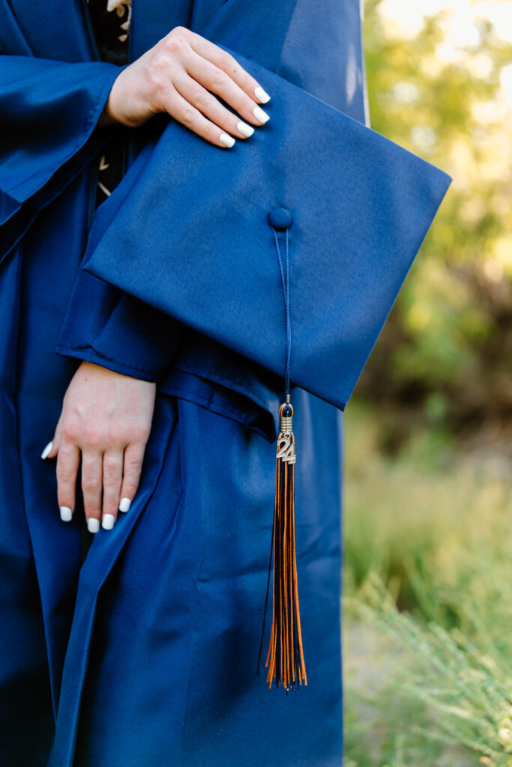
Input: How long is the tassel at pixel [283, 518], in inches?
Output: Somewhere around 15.6 in.
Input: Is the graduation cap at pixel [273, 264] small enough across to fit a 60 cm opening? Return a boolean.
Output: True
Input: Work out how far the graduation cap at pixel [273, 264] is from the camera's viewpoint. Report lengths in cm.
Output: The graduation cap at pixel [273, 264] sits about 75.2 cm away.
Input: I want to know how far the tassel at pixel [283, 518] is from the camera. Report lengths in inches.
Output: 30.1 in.
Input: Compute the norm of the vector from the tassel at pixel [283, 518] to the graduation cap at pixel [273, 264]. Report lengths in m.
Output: Approximately 0.208 m.
